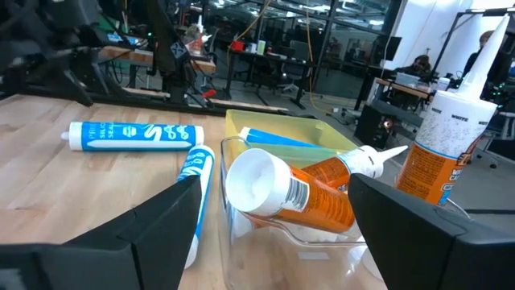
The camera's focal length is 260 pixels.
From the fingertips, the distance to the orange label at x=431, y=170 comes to 213 mm.
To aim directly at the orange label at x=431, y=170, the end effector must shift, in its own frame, down.
